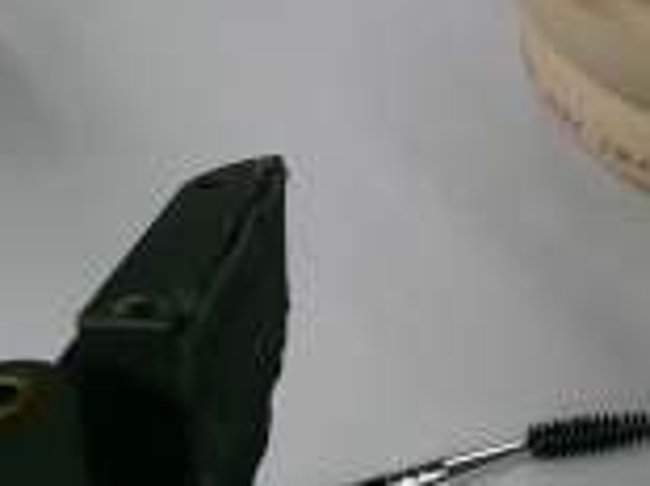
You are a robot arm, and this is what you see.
- which farther point 517,471 or point 236,14: point 236,14
- direct distance point 190,303–point 517,471: 14 cm
- depth reading for point 111,199: 27 cm
- depth to point 148,127: 28 cm
- Euclidean distance point 639,257 to point 148,127: 15 cm
- point 190,303 or point 618,446 in front: point 190,303
- point 639,257 observed depth: 20 cm
